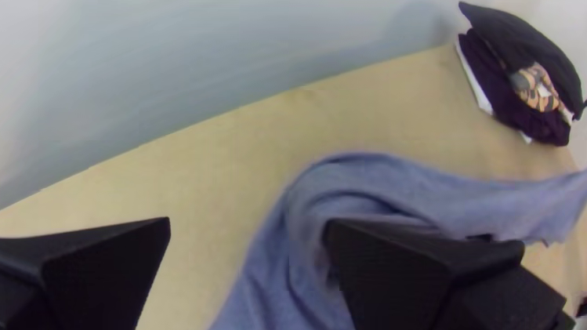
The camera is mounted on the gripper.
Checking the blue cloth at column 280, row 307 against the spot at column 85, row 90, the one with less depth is the blue cloth at column 280, row 307.
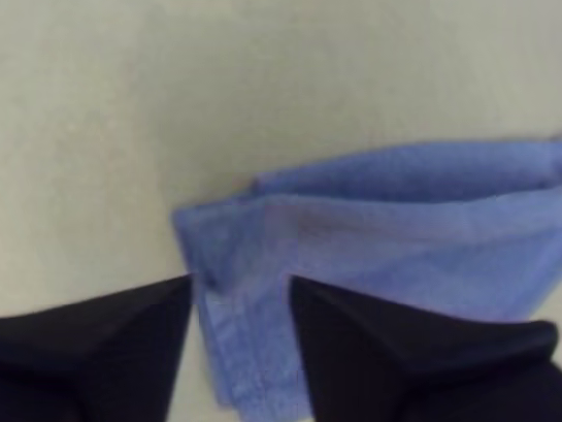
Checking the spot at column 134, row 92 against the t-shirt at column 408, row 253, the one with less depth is the spot at column 134, row 92.
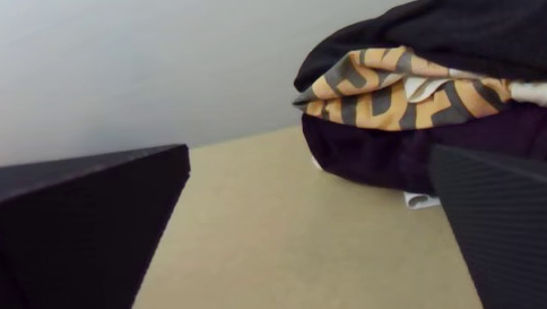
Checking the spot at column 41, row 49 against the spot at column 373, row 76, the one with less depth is the spot at column 373, row 76.
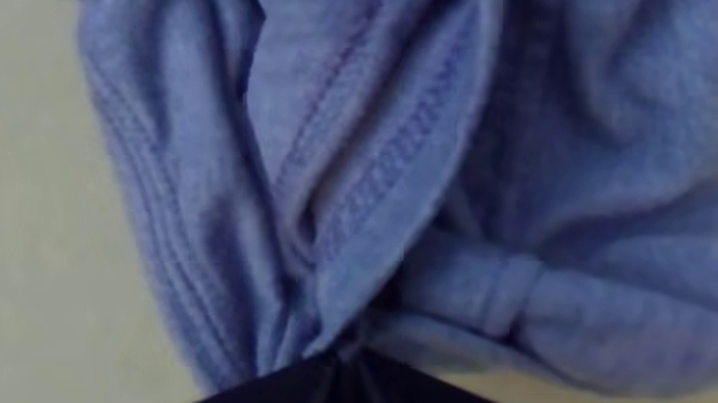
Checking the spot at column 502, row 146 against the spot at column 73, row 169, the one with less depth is the spot at column 502, row 146.
